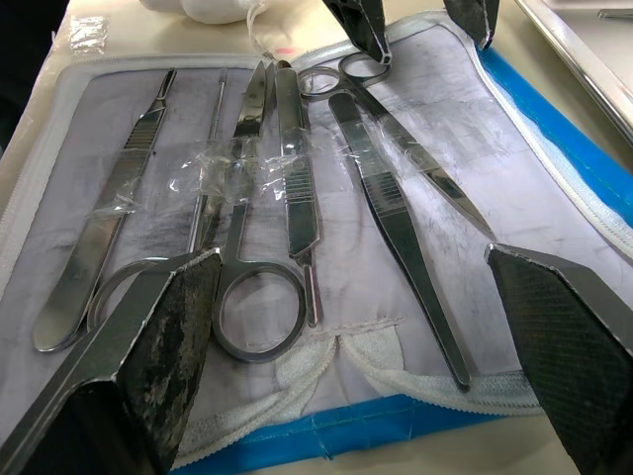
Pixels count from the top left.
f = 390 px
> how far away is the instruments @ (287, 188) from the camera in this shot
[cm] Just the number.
12.0
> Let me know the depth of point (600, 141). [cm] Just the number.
12.9
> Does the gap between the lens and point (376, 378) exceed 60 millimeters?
Yes.
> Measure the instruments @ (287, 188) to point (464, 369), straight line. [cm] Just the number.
7.0
